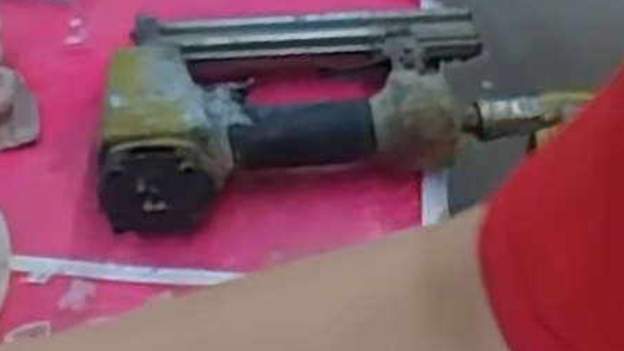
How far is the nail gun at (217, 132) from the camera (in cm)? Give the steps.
Opposite edges: (102, 118), (569, 104)
Physical span ≈ 27.1 cm
Span in the image = √((569 − 102)² + (118 − 104)²) = 467 px
Focal length ≈ 1110 px
Depth = focal length × physical span ÷ span in the image = 1110 × 27.1 ÷ 467 = 64.4 cm
